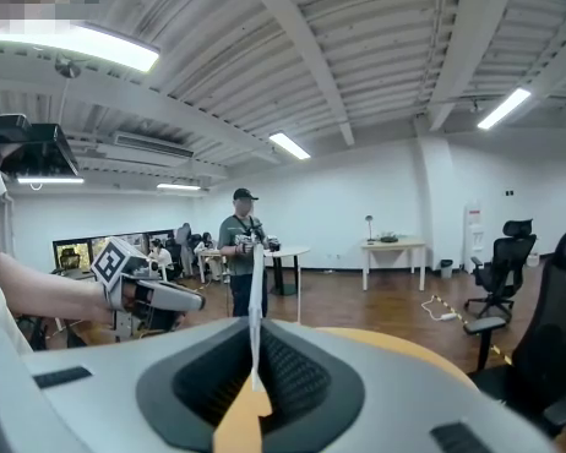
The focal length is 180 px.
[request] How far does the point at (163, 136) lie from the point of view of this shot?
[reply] 265.1cm or so.
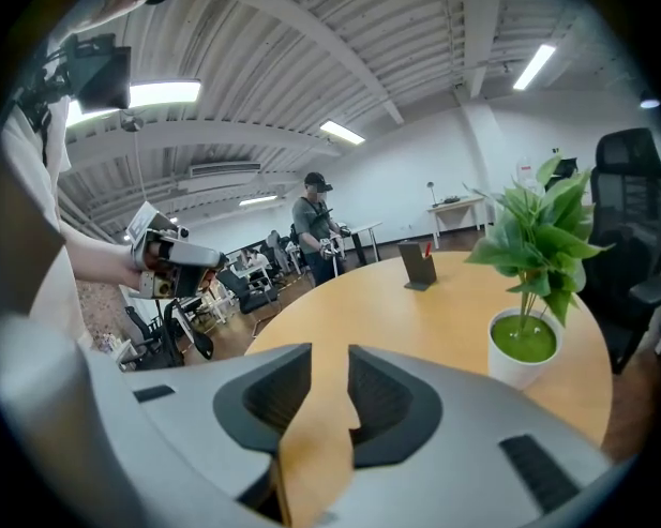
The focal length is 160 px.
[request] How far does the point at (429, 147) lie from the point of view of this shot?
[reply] 266.0cm or so.
